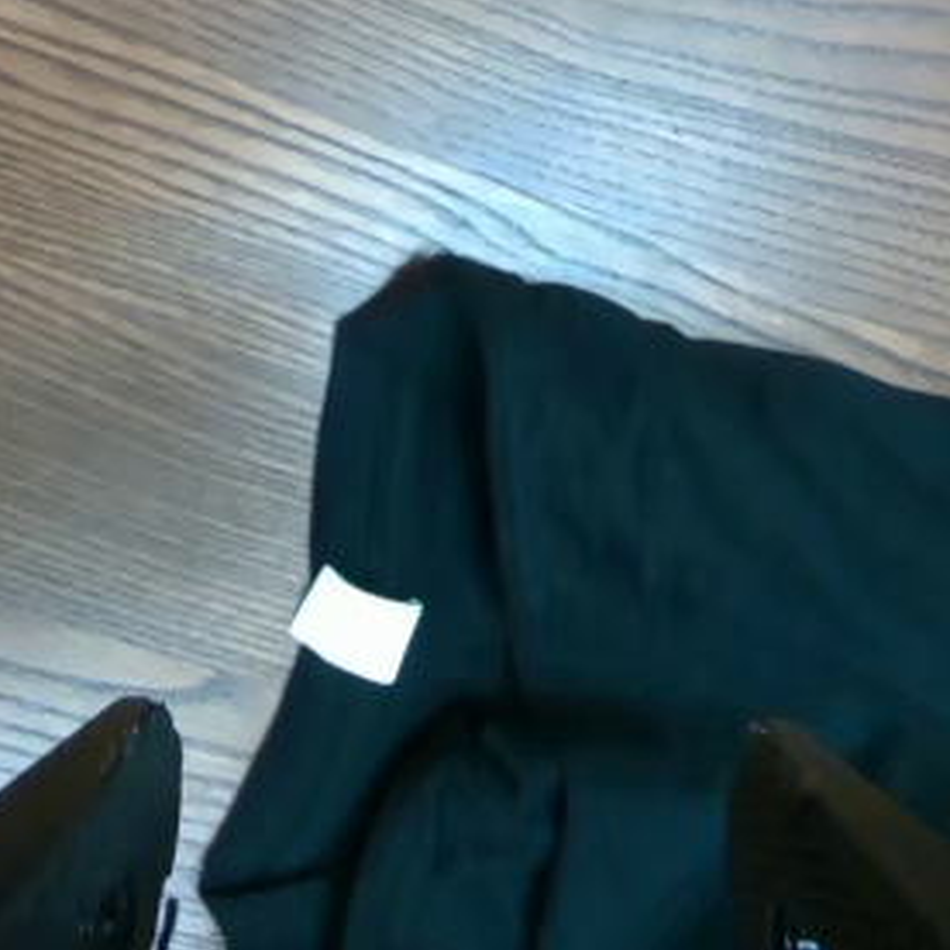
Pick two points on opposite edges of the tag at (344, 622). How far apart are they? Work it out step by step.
Real size ≈ 3.4 cm
Opposite edges: (302, 606), (408, 647)
Apparent size = √((408 - 302)² + (647 - 606)²) = 114 px
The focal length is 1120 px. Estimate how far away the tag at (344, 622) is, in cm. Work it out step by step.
Depth = focal length × real size / apparent size = 1120 × 3.4 / 114 = 33.4 cm
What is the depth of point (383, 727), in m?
0.337
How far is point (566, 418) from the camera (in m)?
0.325
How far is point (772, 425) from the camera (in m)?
0.345
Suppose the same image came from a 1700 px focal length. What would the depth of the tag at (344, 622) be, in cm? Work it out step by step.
Depth = focal length × real size / apparent size = 1700 × 3.4 / 114 = 50.7 cm
